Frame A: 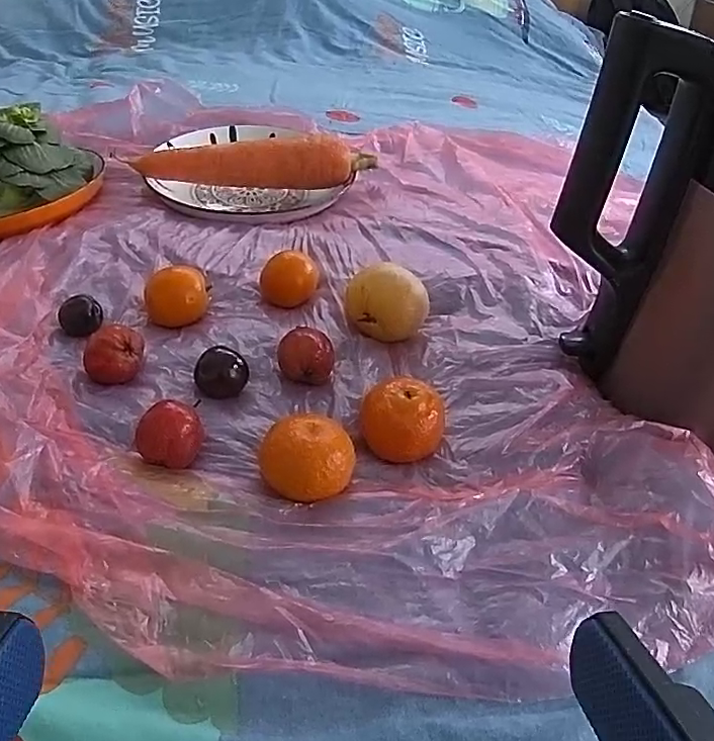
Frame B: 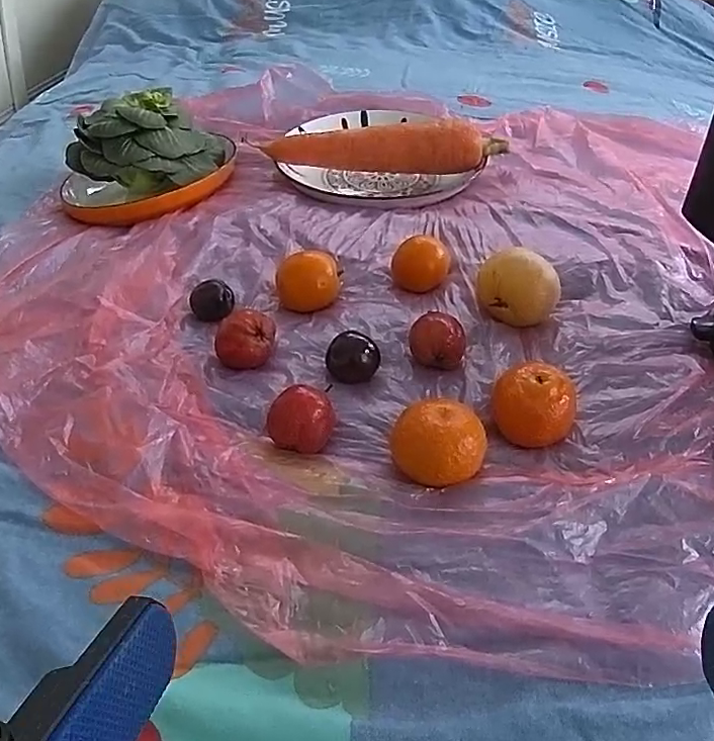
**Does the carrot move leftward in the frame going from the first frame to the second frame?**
no

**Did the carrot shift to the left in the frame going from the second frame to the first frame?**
yes

